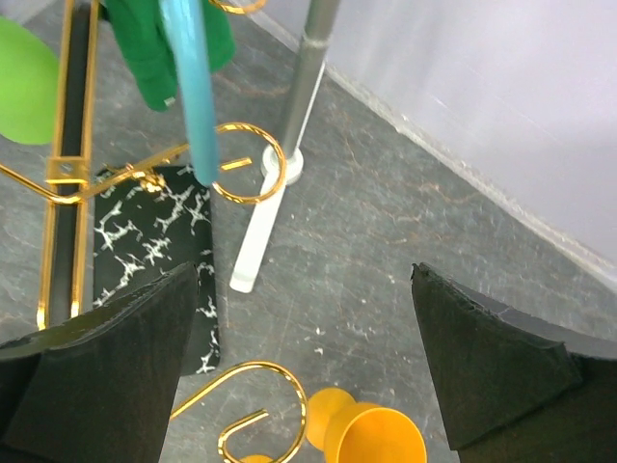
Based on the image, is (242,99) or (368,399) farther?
(242,99)

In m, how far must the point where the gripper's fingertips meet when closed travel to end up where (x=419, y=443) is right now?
0.26

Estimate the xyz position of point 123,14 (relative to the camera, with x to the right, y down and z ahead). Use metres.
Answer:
(-0.138, -0.162, 0.278)

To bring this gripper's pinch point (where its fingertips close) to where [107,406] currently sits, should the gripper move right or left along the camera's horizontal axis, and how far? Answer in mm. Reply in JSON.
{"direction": "left", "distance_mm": 43}

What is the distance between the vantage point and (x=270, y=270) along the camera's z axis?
1.650 ft

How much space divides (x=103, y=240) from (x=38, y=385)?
0.44 m

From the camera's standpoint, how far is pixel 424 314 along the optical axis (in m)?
0.14

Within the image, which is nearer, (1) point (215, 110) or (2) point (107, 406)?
(2) point (107, 406)

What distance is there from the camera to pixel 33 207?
465mm

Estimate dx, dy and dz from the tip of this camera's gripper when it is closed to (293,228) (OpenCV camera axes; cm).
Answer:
(-1.9, -2.3, 37.5)

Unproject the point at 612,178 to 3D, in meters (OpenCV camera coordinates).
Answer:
(0.380, -0.067, 0.465)

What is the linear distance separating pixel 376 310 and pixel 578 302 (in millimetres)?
339

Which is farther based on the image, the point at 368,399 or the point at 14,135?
the point at 368,399

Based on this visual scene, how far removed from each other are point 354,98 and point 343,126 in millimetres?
56

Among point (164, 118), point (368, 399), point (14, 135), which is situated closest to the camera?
point (14, 135)

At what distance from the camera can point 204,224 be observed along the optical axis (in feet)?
1.58

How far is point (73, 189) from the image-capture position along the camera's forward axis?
0.21 m

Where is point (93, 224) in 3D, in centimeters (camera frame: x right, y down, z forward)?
(-27.3, -1.1, 47.3)

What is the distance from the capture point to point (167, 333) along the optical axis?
0.12m

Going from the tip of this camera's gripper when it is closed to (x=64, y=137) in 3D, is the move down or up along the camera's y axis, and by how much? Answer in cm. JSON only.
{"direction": "up", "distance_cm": 7.2}

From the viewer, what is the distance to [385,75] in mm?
534

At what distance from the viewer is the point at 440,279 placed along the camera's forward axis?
0.12 meters

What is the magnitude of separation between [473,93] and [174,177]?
39.8 centimetres

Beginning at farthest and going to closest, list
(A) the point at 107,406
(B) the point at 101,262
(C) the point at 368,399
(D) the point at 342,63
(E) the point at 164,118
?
(D) the point at 342,63
(E) the point at 164,118
(C) the point at 368,399
(B) the point at 101,262
(A) the point at 107,406

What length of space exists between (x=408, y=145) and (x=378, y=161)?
0.203 ft

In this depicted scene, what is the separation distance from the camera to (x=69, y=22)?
0.24 metres

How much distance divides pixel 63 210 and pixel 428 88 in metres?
0.46
